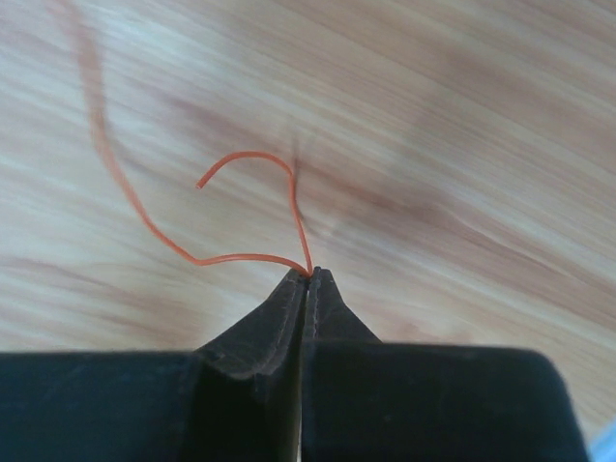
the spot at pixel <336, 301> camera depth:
10.8 cm.
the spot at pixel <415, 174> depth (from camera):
15.4 cm.
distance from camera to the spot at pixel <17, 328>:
20.5 cm.
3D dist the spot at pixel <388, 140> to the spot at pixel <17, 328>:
19.6 cm.
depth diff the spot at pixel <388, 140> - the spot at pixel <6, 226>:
-2.9 cm.
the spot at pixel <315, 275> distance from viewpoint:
13.2 cm.
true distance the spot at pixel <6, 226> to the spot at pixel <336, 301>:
15.3 cm.
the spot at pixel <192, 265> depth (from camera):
18.0 cm.
